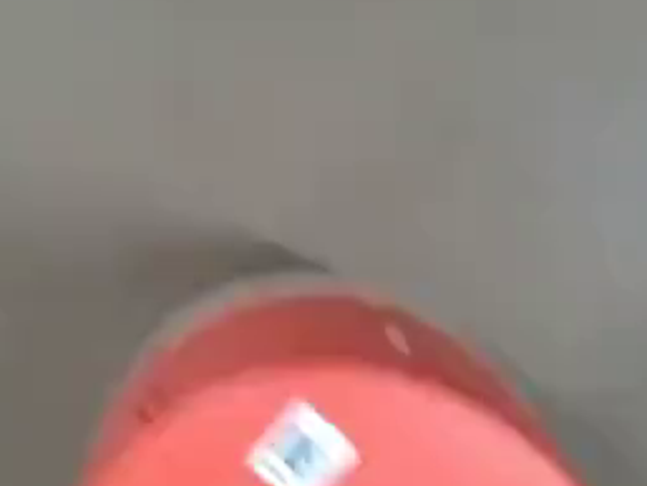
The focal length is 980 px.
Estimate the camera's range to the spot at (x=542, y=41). Roughly 45.6 cm from the viewpoint.
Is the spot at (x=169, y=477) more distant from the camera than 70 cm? No
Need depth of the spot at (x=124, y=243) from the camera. It's roughly 46.0 cm from the lens.
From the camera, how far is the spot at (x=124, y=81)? The depth is 44.9 cm.
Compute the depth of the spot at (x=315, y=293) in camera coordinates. 38.8 cm, roughly.
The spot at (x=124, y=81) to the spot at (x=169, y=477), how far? Roughly 22.2 cm.
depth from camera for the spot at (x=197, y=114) 45.3 cm, roughly.
